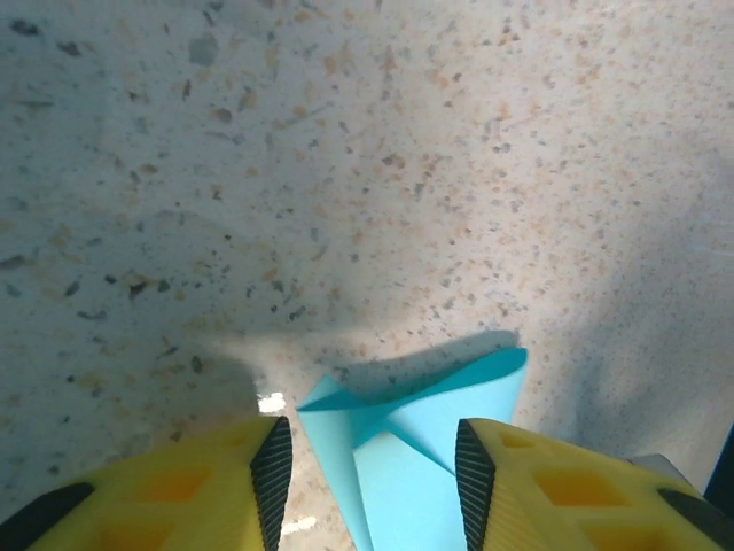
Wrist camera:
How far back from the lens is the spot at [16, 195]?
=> 6.1 centimeters
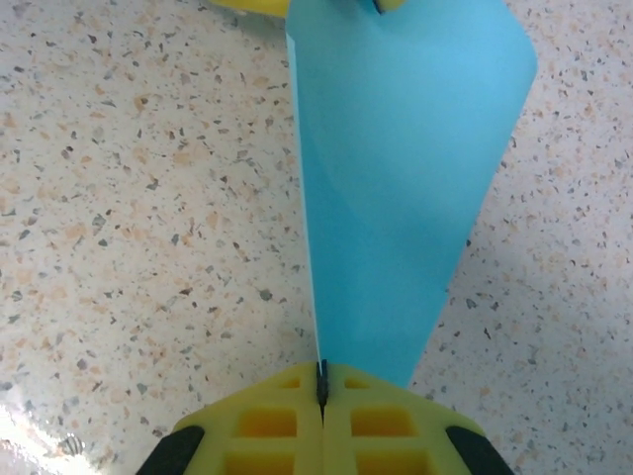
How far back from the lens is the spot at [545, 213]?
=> 14.8 centimeters
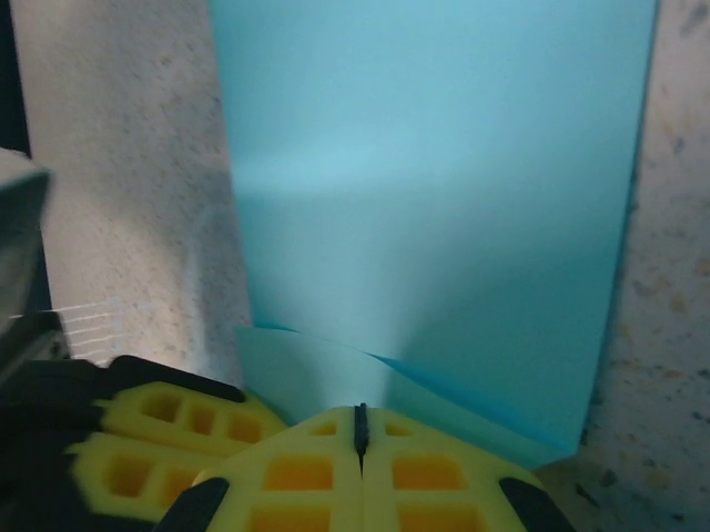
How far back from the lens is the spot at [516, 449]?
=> 7.7 centimeters
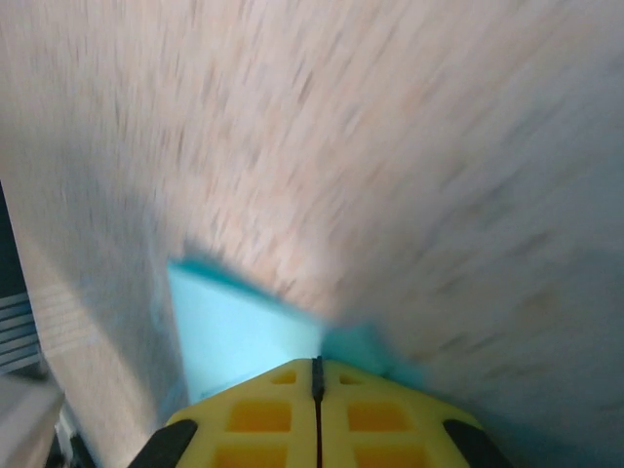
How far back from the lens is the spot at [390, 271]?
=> 7.4 centimeters
